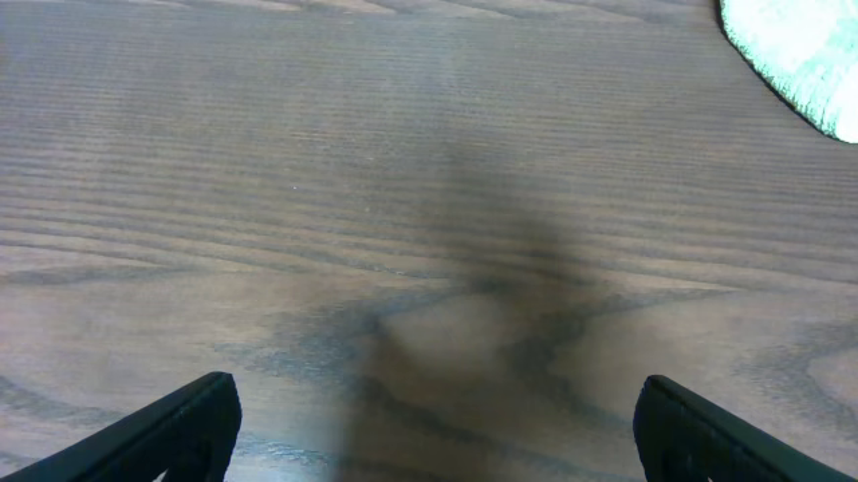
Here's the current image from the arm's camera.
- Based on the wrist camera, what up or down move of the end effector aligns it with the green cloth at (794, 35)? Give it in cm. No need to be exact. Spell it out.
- seven centimetres up
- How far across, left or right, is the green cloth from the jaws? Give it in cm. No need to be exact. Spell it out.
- twenty-two centimetres right
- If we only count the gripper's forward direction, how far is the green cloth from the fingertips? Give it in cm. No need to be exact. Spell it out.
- twenty-two centimetres
